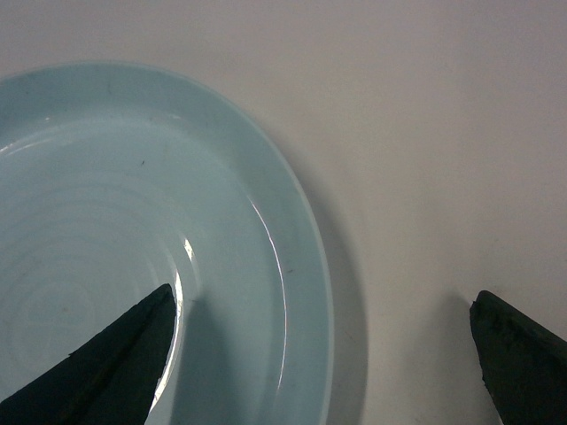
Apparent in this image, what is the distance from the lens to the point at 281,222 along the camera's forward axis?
11.0 cm

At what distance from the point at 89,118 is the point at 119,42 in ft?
0.118

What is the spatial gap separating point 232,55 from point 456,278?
0.112m

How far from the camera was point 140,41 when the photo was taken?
14.3cm

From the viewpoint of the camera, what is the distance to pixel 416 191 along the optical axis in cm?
11.4

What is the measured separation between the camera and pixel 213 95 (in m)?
0.125

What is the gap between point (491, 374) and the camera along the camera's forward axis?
9.0 cm

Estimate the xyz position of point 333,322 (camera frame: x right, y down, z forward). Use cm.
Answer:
(1.3, 2.9, 10.1)

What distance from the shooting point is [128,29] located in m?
0.146

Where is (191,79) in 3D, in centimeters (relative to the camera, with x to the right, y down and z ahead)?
(-3.4, -4.9, 12.4)

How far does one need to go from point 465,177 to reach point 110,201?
0.390ft

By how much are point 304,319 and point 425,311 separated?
0.117 feet

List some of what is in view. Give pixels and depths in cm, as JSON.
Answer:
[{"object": "blue tray", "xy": [134, 230], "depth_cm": 11.9}]

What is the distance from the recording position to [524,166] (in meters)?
0.111

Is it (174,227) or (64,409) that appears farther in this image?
(174,227)

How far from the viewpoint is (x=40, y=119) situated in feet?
0.445

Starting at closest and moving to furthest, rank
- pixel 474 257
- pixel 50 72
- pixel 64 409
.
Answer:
pixel 64 409, pixel 474 257, pixel 50 72

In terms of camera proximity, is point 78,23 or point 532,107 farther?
point 78,23
